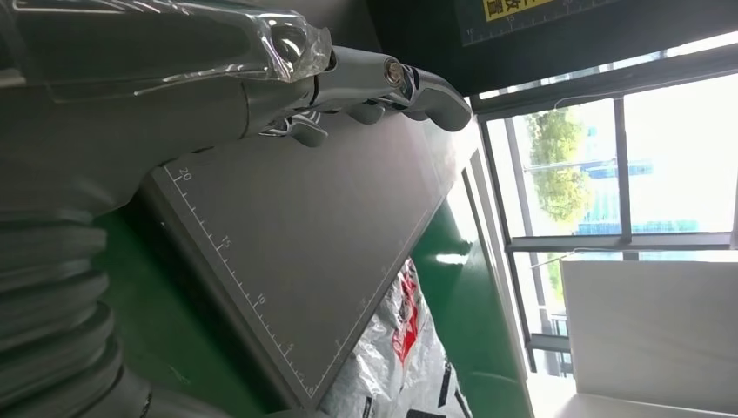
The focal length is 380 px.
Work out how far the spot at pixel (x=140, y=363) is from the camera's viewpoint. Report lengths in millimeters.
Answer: That's 203 mm.
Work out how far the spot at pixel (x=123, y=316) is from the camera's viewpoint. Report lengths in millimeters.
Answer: That's 197 mm.
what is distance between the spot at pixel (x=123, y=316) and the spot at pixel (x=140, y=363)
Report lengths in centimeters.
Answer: About 2.8 cm apart.
